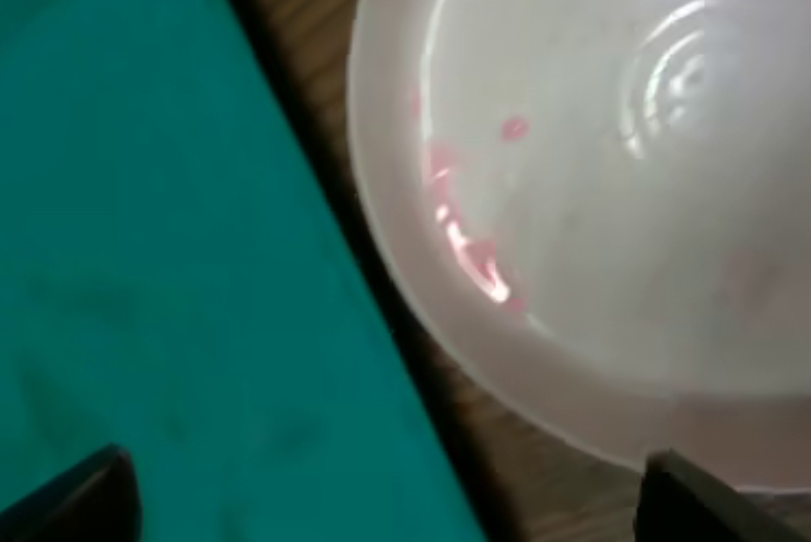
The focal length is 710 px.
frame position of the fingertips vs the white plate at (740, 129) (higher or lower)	Lower.
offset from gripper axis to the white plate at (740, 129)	Right: 90 millimeters; up: 21 millimeters.
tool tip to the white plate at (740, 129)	138 millimeters.
